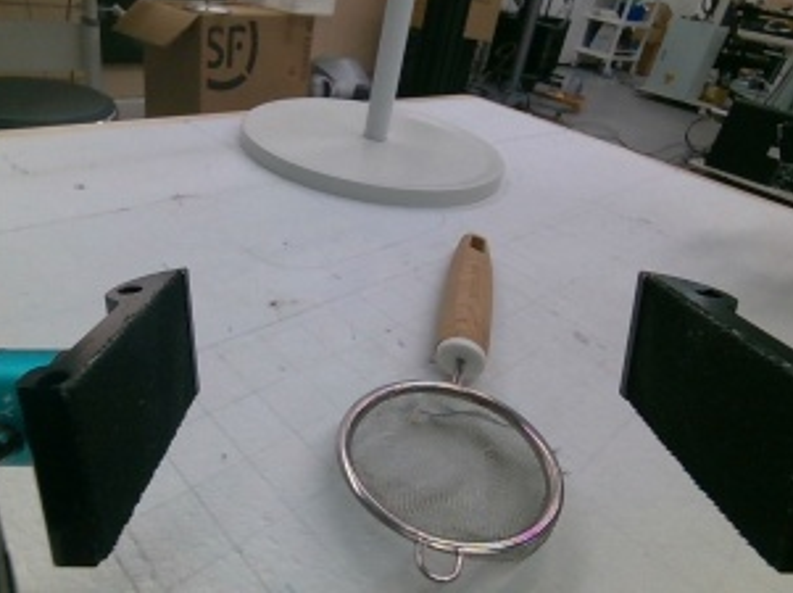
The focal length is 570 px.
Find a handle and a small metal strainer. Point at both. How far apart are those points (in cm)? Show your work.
Handle: pixel (464, 304), depth ≈ 24.8 cm
Small metal strainer: pixel (451, 467), depth ≈ 19.4 cm
Gap in the image plane ≈ 5.5 cm
Depth gap = 24.8 - 19.4 = 5.4 cm
Distance = √(gap in the image plane² + depth gap²) = √(5.5² + 5.4²) = 7.7 cm
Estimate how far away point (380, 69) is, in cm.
43.3
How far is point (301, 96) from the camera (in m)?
2.089
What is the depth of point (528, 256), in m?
0.344
